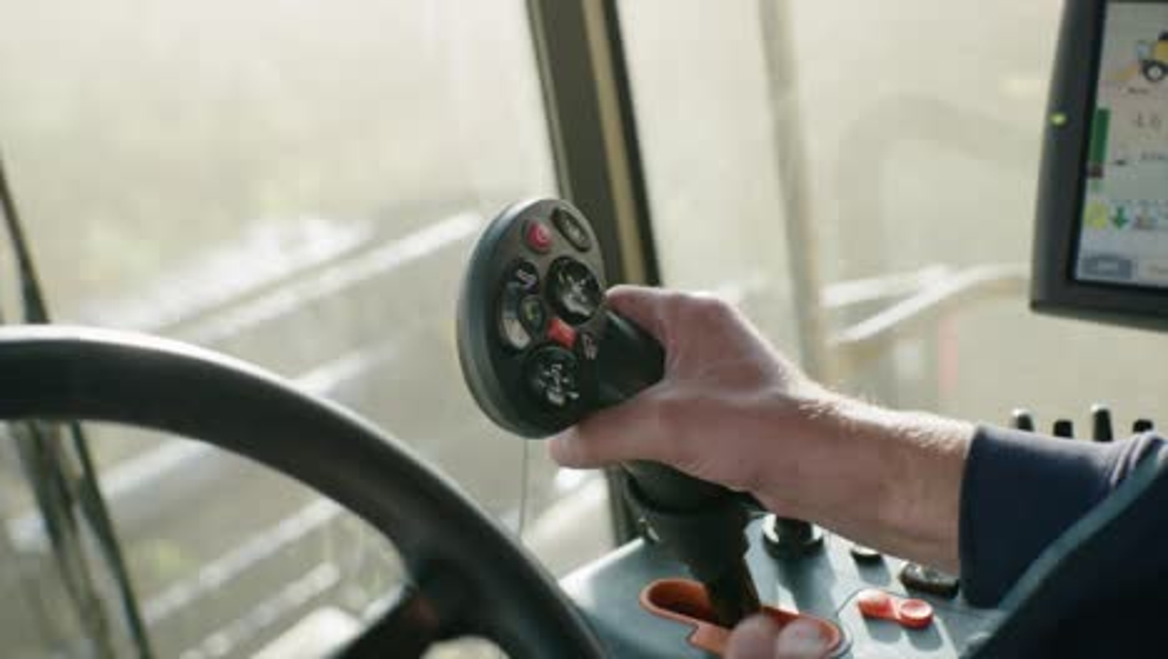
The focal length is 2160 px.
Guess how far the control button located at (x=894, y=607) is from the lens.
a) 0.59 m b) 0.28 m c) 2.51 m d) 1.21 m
d
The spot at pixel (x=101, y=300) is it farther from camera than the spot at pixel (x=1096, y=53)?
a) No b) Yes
b
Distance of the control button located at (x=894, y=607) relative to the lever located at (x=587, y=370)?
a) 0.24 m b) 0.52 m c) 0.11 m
a
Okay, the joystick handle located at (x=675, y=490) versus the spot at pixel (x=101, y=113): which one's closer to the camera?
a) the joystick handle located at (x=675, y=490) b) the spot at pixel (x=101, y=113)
a
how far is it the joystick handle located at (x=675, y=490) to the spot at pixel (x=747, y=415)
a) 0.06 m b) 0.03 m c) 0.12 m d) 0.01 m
a
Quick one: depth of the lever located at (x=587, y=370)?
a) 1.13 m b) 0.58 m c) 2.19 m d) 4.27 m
a
